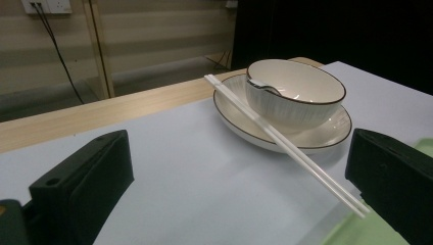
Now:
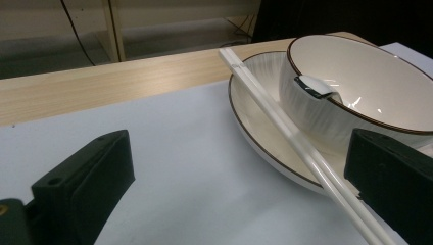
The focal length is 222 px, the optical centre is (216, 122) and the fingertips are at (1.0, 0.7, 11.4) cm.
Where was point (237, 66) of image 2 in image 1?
[218, 85]
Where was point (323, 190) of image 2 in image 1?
[277, 146]
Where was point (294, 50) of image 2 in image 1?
[251, 69]
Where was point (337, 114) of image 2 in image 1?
[275, 100]
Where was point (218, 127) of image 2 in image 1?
[209, 125]
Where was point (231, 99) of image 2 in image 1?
[217, 107]
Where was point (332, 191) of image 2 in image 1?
[281, 145]
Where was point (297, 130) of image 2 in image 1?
[259, 116]
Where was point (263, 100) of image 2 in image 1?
[236, 102]
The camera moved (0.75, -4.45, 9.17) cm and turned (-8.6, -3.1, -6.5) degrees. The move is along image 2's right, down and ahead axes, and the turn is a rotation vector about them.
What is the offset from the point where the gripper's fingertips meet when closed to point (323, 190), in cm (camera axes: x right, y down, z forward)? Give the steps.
In image 1: (277, 146)
Lens distortion: small
With the camera's turn undone = (277, 146) rotated by (8.6, 3.1, 6.5) degrees = (288, 120)
Disparity in y = 120 − 190 = -70 px
Pixels from centre = 120 − 122 = -2 px
Depth = (focal length × move down − pixels from centre × move ahead) ÷ disparity = (222 × (-4.45) − (-2) × 9.17) ÷ (-70) = (-987.9 − (-18.34)) ÷ (-70) = -969.56 ÷ (-70) = 13.9 cm
Right of the camera = (x − centre x) × depth ÷ focal length = (323 − 216) × 13.9 ÷ 222 = 6.7 cm
Down from the camera = (y − centre y) × depth ÷ focal length = (190 − 122) × 13.9 ÷ 222 = 4.3 cm
From the fingertips = (right, down, depth) − fingertips = (6.7, 4.3, 13.9) − (1.0, 0.7, 11.4) = (5.7, 3.6, 2.5) cm
Would the fingertips close on that exact spot? no
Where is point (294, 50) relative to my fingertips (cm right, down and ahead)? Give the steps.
In image 1: (251, 69)
Lens distortion: small
With the camera's turn undone = (251, 69) rotated by (8.6, 3.1, 6.5) degrees = (274, 37)
Disparity in x = 274 − 294 = -20 px
Pixels from centre = 274 − 216 = 58 px
Depth = (focal length × move right − pixels from centre × move ahead) ÷ disparity = (222 × 0.75 − 58 × 9.17) ÷ (-20) = (166.5 − 531.86) ÷ (-20) = -365.36 ÷ (-20) = 18.3 cm
Right of the camera = (x − centre x) × depth ÷ focal length = (294 − 216) × 18.3 ÷ 222 = 6.4 cm
Down from the camera = (y − centre y) × depth ÷ focal length = (50 − 122) × 18.3 ÷ 222 = -5.9 cm
From the fingertips = (right, down, depth) − fingertips = (6.4, -5.9, 18.3) − (1.0, 0.7, 11.4) = (5.4, -6.6, 6.9) cm
Would the fingertips close on that exact spot? no
